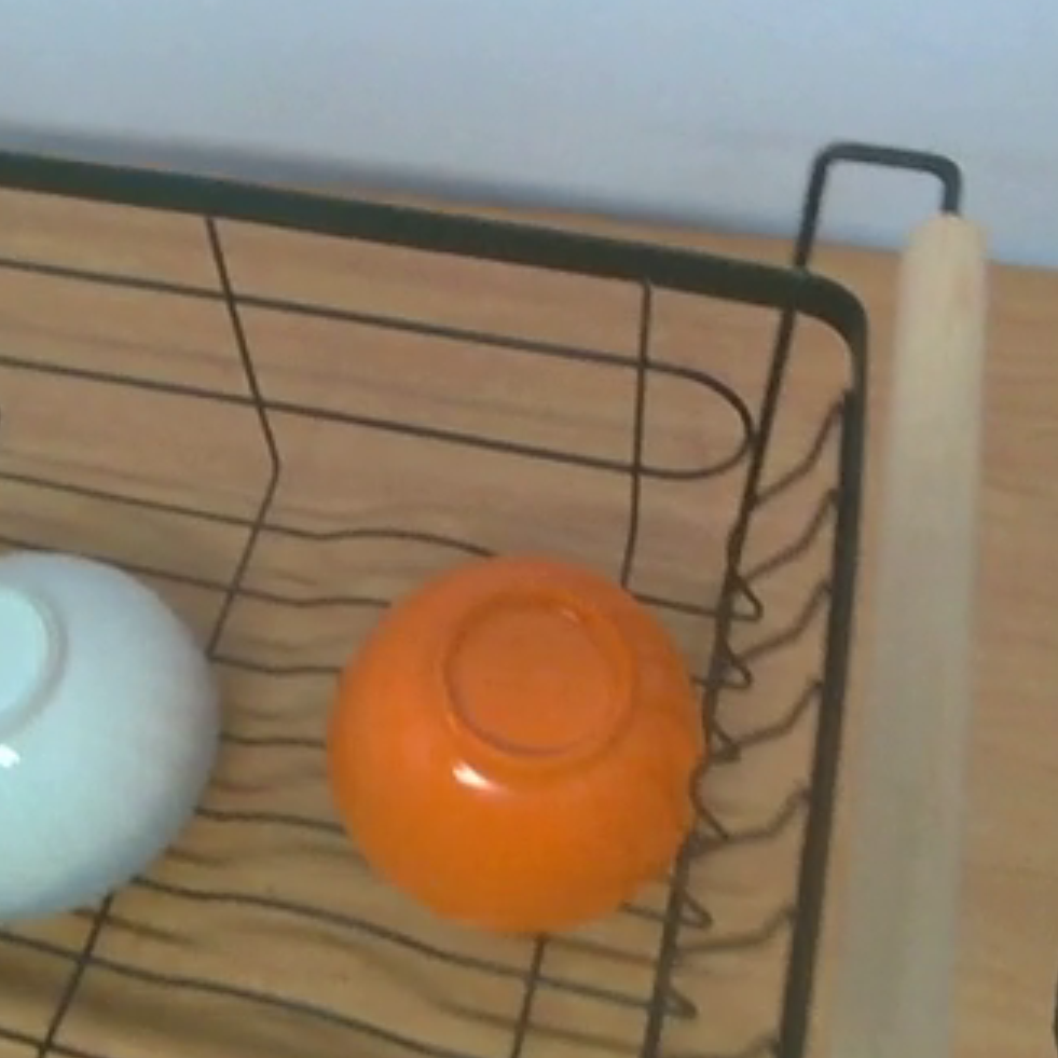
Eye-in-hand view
Which way across the photo must the white bowl near [24, 716] be dragged so that it reaches the small round orange bowl near [516, 742]? Answer right or left.

Right.

Would you say the small round orange bowl near [516, 742] is narrower than 20 centimetres?

Yes.

